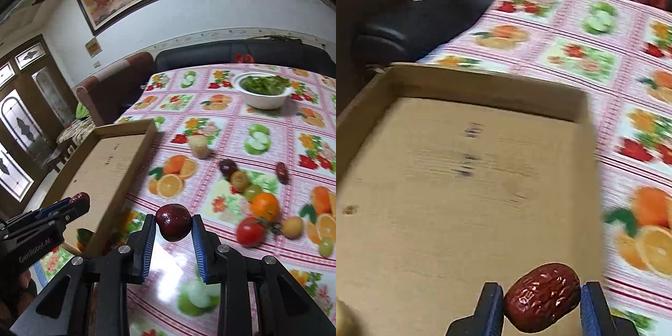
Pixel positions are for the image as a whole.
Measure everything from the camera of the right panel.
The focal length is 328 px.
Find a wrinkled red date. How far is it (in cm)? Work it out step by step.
Location: (542, 297)
Edge pixels: (509, 321), (576, 272)
Size in pixels = sqrt((576 - 509)^2 + (321 - 272)^2) = 83 px
Physical size ≈ 3.2 cm
Distance = focal length * physical size / size in pixels = 328 * 3.2 / 83 = 12.6 cm
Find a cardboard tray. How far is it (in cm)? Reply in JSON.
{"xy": [430, 199], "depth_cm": 23.2}
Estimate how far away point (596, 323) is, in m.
0.097
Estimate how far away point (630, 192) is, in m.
0.272
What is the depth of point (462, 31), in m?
1.266
